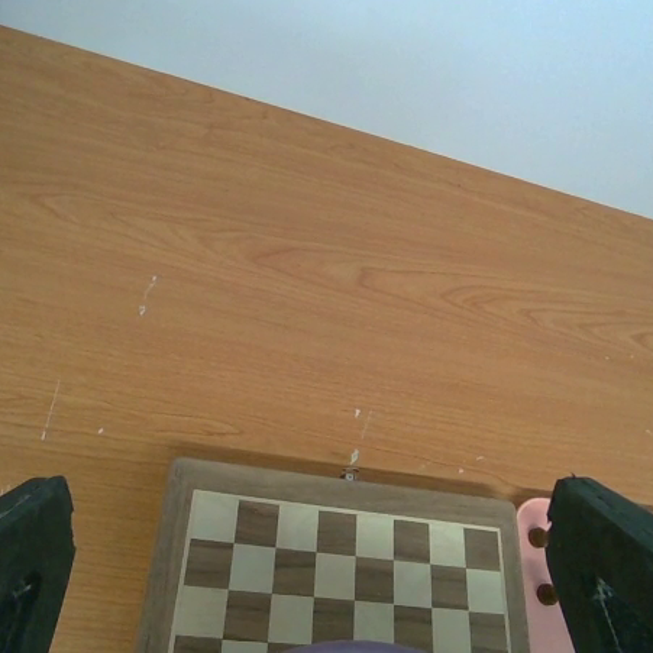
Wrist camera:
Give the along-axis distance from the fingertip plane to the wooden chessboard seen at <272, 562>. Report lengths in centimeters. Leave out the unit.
22
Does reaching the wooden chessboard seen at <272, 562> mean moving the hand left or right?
left
